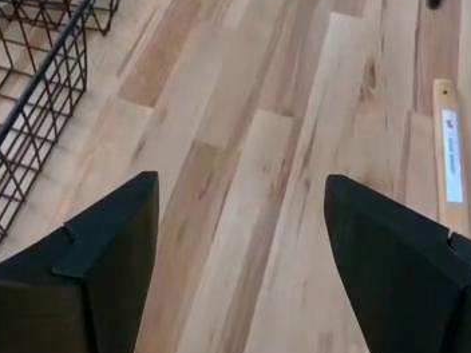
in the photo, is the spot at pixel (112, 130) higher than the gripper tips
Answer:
Yes.
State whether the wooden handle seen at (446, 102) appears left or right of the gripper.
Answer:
Right.
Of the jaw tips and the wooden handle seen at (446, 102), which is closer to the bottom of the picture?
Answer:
The jaw tips.
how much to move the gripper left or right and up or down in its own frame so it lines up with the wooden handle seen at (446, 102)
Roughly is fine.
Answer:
Right: 0.21 meters, down: 0.06 meters.
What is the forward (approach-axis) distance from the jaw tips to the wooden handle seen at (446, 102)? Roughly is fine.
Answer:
0.29 meters.
